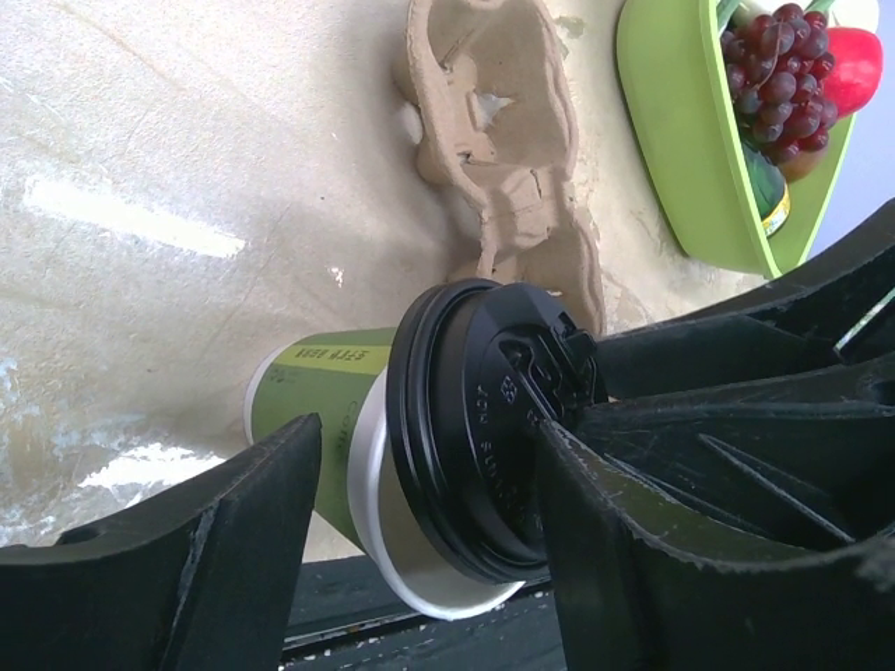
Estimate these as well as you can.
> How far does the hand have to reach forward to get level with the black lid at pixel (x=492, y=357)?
Approx. 12 mm.
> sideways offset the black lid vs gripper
18 mm to the right.
